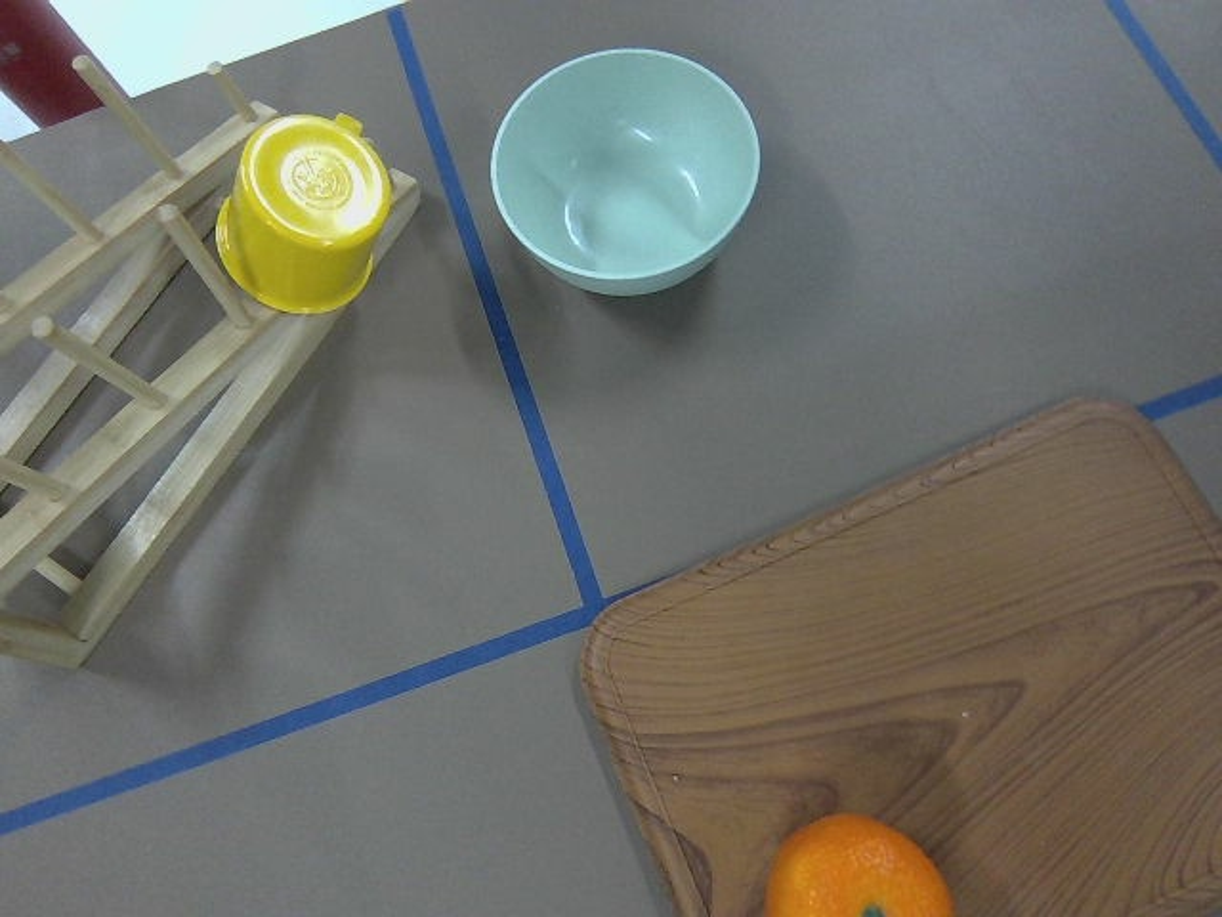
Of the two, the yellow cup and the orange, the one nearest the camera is the orange.
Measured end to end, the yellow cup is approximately 9.6 centimetres.
